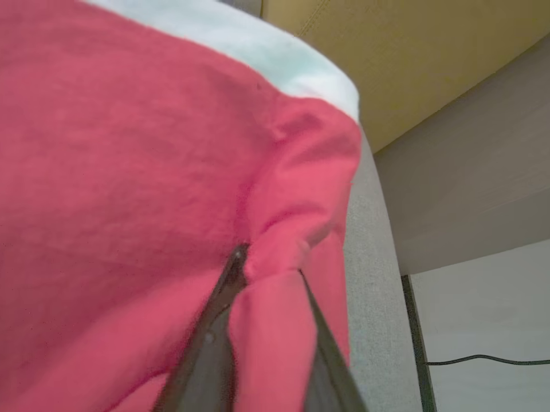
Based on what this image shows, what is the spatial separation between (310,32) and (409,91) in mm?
186

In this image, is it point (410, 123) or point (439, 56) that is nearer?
point (439, 56)

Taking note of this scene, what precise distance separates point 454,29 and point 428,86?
0.088 meters

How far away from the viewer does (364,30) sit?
375 millimetres

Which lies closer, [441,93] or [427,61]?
[427,61]

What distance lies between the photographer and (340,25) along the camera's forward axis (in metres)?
0.372

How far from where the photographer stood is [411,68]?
16.75 inches

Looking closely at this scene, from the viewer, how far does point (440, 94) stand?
47.6cm

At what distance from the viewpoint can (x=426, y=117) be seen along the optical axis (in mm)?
522

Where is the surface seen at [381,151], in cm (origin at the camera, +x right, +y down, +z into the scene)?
(22.0, -11.1, 60.9)

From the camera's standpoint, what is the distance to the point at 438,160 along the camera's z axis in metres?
0.522

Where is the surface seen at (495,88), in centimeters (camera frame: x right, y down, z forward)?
(33.7, -17.9, 45.4)

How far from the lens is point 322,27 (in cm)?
37.7

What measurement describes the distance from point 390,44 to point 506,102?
21.0 centimetres

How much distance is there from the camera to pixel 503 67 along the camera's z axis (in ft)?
1.471
